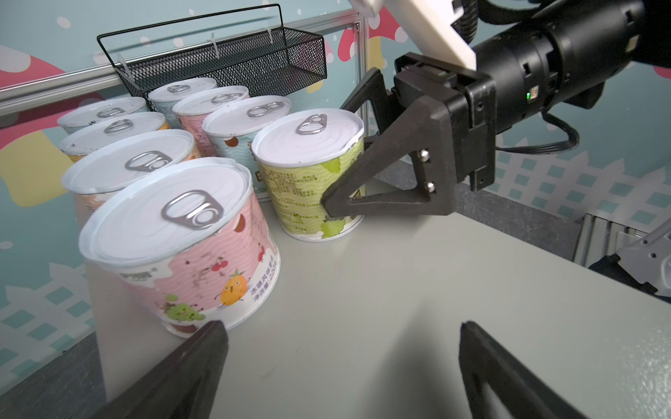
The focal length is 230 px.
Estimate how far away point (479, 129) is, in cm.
12.1
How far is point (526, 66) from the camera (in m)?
0.14
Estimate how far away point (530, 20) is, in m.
0.14
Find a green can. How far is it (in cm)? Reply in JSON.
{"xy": [297, 182], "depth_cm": 13.8}
